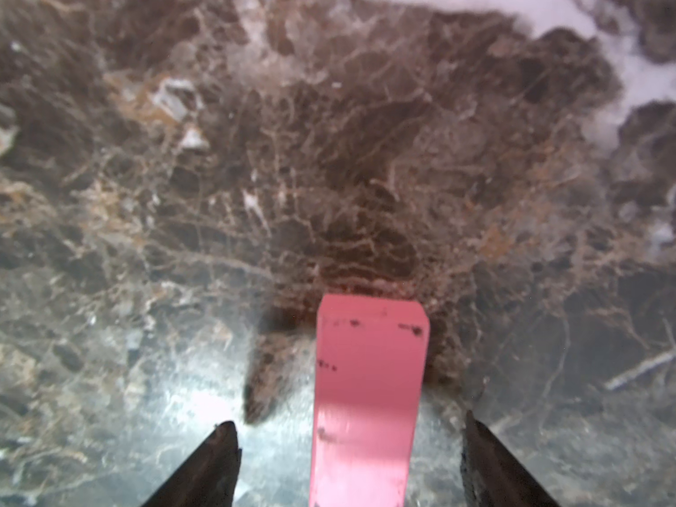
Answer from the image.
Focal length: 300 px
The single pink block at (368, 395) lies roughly 0.02 metres from the fingertips.
